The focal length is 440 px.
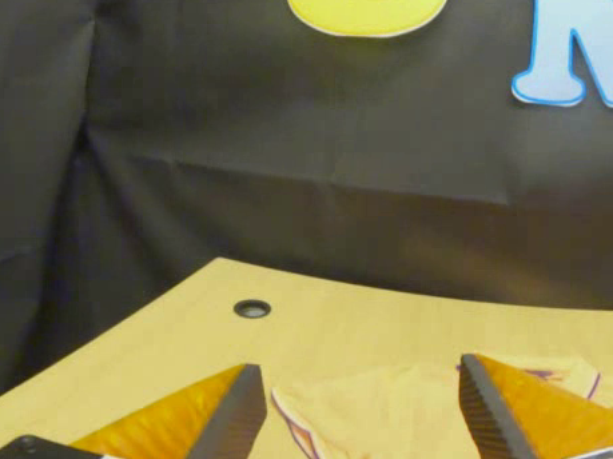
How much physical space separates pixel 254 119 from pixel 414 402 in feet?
2.05

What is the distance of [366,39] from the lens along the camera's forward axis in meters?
0.69

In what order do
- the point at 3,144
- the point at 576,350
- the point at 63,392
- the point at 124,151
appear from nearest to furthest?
the point at 63,392, the point at 576,350, the point at 3,144, the point at 124,151

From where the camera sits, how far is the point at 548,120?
59.9cm

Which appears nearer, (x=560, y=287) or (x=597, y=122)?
(x=597, y=122)

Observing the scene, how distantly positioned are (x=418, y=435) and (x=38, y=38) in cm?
110.3

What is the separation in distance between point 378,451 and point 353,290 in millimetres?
387

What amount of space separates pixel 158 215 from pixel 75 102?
39.8 centimetres

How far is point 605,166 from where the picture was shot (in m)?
0.57

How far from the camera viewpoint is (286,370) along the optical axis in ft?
1.64

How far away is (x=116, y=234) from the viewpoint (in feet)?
3.24

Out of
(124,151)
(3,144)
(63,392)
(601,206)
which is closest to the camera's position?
(63,392)

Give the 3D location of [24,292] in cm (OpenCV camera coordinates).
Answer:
(-64.2, 18.6, 81.2)

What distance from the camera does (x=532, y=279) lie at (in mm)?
661

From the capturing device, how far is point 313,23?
72.5cm

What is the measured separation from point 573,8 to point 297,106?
1.817 ft

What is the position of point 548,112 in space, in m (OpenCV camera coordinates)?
(0.397, -0.211, 0.596)

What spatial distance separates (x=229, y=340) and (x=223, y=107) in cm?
51.8

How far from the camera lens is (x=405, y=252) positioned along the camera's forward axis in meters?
0.74

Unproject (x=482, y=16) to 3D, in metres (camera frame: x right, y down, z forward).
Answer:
(0.300, -0.414, 0.605)

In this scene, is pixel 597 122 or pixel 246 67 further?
pixel 246 67

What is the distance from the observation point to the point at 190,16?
2.643 feet

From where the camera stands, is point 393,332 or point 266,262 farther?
point 266,262
